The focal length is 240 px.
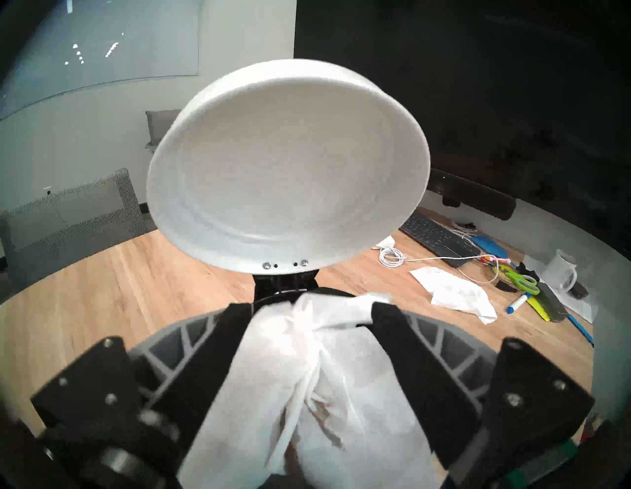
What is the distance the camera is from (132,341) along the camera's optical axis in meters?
0.39

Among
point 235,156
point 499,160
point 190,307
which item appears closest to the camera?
point 235,156

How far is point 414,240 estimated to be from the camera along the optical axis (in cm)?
75.9

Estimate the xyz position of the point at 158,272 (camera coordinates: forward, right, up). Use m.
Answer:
(0.544, -0.376, -0.071)

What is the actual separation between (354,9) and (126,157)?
208.3 centimetres

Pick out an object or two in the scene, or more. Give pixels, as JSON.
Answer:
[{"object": "white tissue", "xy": [324, 359]}]

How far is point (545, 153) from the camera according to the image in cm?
52.3

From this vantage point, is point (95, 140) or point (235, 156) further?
point (95, 140)

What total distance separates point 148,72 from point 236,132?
239.1 centimetres

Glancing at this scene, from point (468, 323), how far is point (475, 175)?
1.518 feet

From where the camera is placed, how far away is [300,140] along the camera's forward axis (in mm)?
144

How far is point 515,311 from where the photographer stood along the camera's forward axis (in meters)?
0.53

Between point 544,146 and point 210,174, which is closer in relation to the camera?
point 210,174

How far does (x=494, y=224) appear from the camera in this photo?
0.81m

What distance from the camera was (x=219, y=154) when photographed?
0.14 meters

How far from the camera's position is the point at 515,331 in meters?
0.48

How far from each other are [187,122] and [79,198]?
0.77 meters

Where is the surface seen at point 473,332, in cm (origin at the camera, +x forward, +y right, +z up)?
(47.3, 34.1, -19.2)
